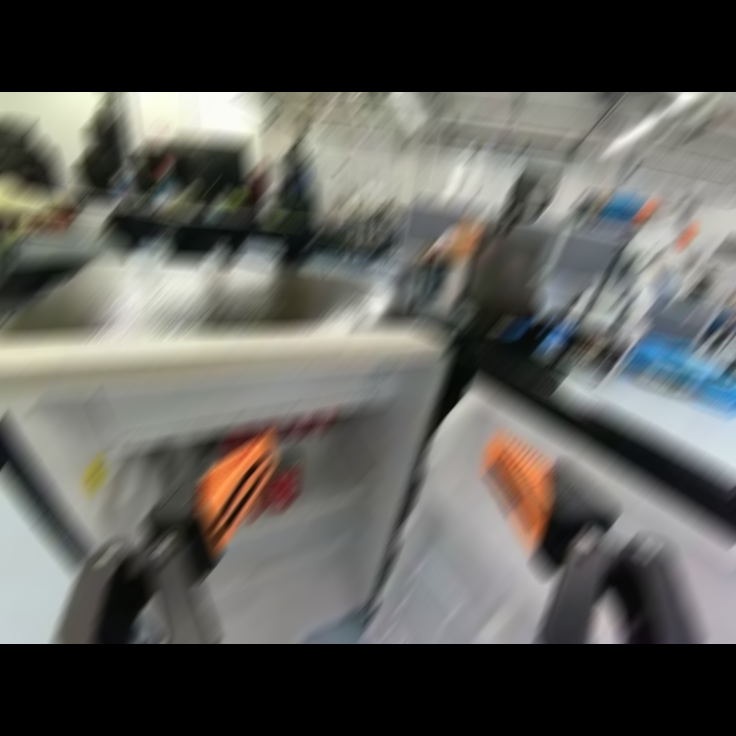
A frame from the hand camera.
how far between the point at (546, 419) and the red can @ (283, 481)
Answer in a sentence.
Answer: A straight line from the point at (546, 419) to the red can @ (283, 481) would be 443mm long.
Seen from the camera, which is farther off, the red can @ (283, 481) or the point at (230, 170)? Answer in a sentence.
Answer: Looking at the red can @ (283, 481) and the point at (230, 170), the one further back is the point at (230, 170).
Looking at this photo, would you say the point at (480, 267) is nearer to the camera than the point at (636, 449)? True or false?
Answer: false
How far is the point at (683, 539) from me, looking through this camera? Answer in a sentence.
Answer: The estimated depth of the point at (683, 539) from the camera is 212mm.
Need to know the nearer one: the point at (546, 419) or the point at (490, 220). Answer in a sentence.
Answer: Between the point at (546, 419) and the point at (490, 220), the one that comes first in depth is the point at (546, 419).
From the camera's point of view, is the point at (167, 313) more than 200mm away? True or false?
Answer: true
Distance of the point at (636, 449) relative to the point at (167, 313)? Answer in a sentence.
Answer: Taking depth into account, the point at (167, 313) and the point at (636, 449) are 466mm apart.
